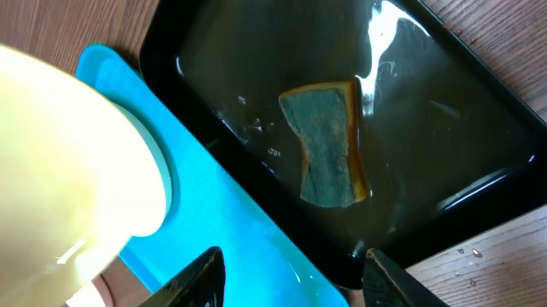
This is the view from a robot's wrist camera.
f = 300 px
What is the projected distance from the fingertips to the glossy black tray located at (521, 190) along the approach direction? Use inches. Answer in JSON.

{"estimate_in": 3.4}

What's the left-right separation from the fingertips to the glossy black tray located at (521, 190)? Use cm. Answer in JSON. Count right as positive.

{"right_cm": 14.1}

